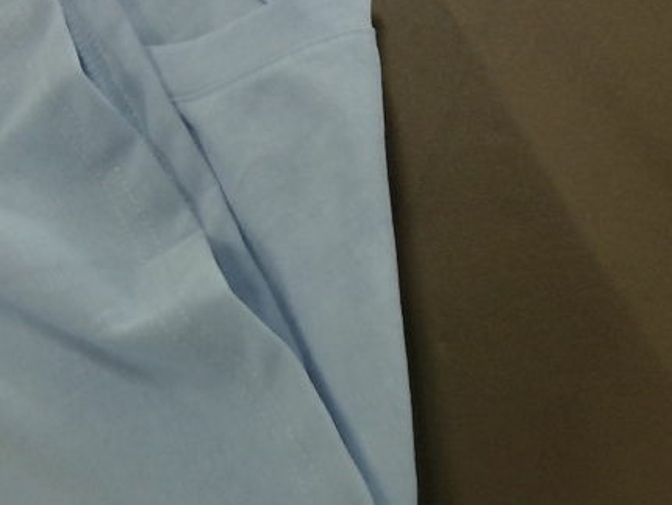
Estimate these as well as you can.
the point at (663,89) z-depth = 0.192 m
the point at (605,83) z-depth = 0.196 m
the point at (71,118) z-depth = 0.232 m
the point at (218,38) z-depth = 0.224 m
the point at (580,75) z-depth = 0.197 m
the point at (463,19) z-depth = 0.206 m
